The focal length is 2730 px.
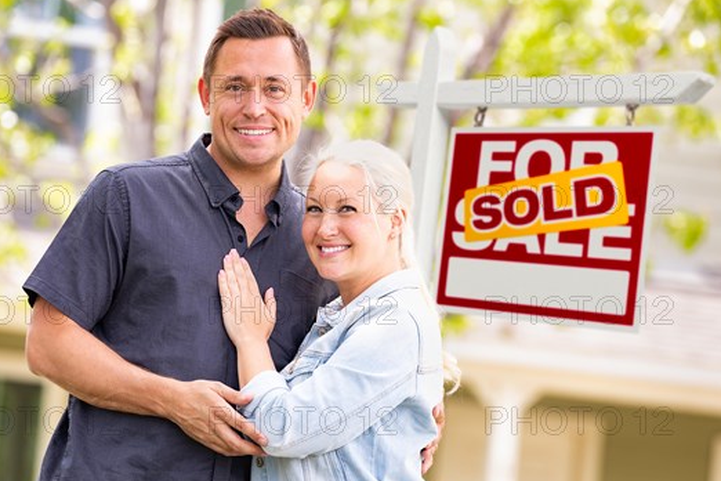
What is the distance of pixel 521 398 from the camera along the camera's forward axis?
705 inches

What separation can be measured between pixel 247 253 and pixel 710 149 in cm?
1341

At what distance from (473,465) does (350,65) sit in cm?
476

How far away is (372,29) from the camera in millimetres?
14851

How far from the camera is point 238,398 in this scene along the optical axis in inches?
228

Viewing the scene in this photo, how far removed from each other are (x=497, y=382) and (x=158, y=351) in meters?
11.9

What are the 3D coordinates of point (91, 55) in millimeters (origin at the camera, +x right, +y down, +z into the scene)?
(-1828, -1255, 18566)

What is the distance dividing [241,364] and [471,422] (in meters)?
13.9

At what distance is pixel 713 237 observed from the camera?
773 inches

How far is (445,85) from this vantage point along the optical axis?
7146mm

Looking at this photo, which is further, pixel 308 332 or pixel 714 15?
pixel 714 15

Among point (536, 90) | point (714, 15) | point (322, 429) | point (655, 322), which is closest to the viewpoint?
point (322, 429)

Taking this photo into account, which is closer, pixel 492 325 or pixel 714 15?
pixel 714 15

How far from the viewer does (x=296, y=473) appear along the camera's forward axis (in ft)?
19.1

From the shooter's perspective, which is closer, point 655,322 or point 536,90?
point 536,90

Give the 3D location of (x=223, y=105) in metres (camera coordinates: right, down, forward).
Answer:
(-0.32, -0.31, 6.27)

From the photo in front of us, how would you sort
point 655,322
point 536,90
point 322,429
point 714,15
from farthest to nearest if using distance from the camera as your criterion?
point 655,322 > point 714,15 > point 536,90 > point 322,429

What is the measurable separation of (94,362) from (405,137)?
10521 millimetres

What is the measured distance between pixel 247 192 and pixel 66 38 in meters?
11.8

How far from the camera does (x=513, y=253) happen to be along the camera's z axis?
272 inches

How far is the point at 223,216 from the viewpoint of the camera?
6.30 m

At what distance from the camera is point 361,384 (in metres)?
5.61

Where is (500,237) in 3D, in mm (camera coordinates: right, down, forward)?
(358, -9, 6971)
